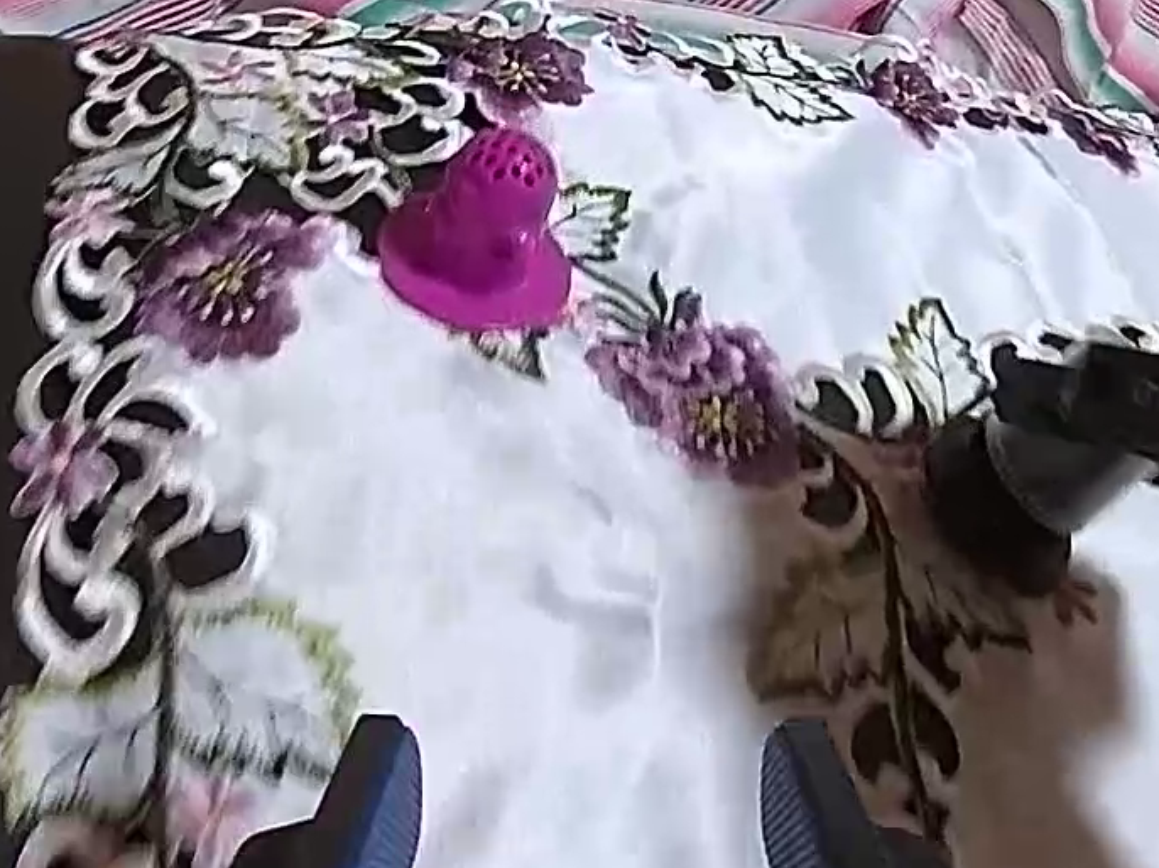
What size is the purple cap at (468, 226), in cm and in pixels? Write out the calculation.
Physical size ≈ 5.1 cm
Opposite edges: (457, 151), (484, 336)
Size in the image = √((484 − 457)² + (336 − 151)²) = 187 px
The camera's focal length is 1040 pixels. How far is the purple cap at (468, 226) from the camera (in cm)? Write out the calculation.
Depth = focal length × physical size ÷ size in the image = 1040 × 5.1 ÷ 187 = 28.4 cm
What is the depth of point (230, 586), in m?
0.211
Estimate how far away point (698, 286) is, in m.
0.316
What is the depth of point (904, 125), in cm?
41.6
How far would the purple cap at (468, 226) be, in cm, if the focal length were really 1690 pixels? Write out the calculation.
Depth = focal length × physical size ÷ size in the image = 1690 × 5.1 ÷ 187 = 46.1 cm
